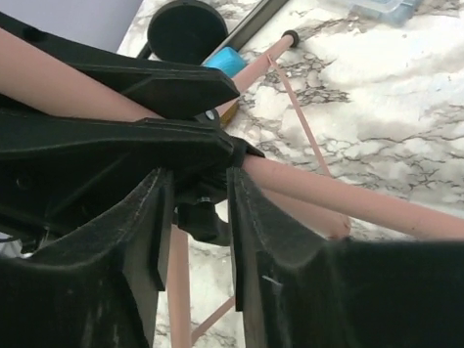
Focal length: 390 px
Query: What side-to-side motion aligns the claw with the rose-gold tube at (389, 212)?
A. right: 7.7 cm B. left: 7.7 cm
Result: A
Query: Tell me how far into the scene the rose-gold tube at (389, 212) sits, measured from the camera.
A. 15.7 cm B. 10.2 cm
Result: A
